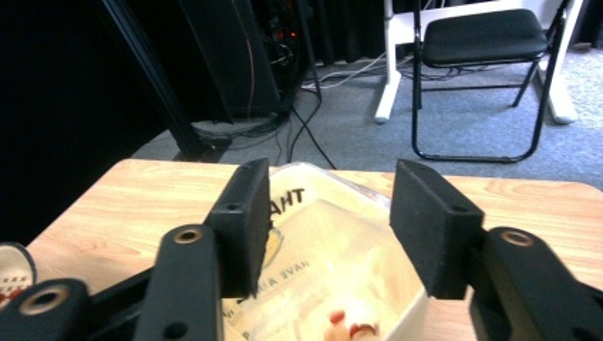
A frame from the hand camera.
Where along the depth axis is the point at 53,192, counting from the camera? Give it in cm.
Roughly 124 cm.
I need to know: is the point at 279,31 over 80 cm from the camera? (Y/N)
Y.
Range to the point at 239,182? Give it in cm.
Roughly 9 cm.
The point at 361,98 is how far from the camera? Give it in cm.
Roughly 179 cm.
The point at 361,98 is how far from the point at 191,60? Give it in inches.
Roughly 37 in.
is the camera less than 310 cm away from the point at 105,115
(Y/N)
Y.
